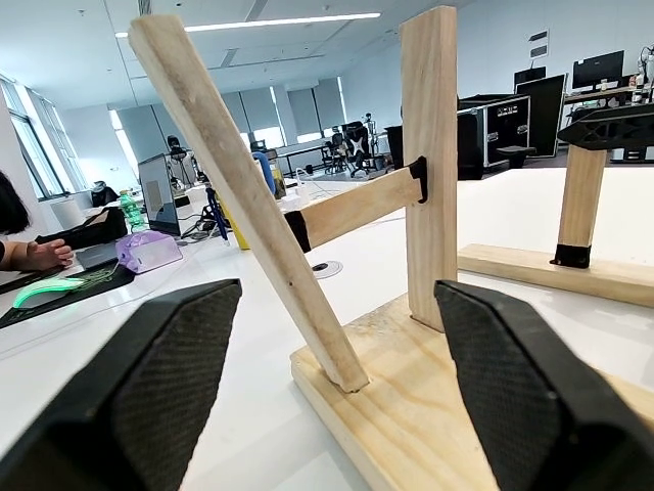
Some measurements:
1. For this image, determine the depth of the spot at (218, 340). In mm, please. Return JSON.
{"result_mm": 83}
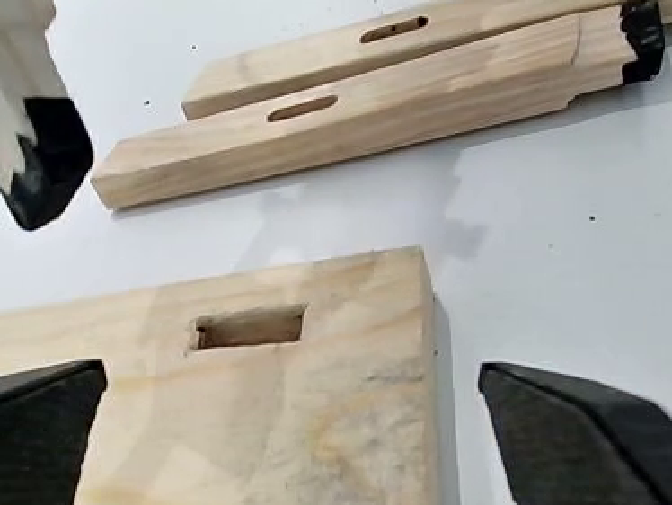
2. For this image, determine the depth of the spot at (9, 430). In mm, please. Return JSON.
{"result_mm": 63}
